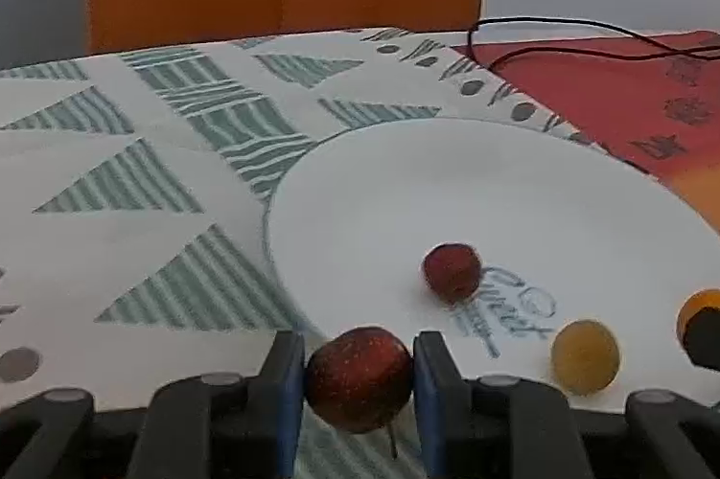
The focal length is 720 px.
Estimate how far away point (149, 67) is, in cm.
45.6
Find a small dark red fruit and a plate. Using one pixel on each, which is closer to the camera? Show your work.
Small dark red fruit: at (360, 372), depth ≈ 13.0 cm
Plate: at (573, 234), depth ≈ 33.4 cm
Compare the depths: 13.0 < 33.4
Closer: small dark red fruit
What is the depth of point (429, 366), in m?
0.120
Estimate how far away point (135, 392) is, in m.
0.230
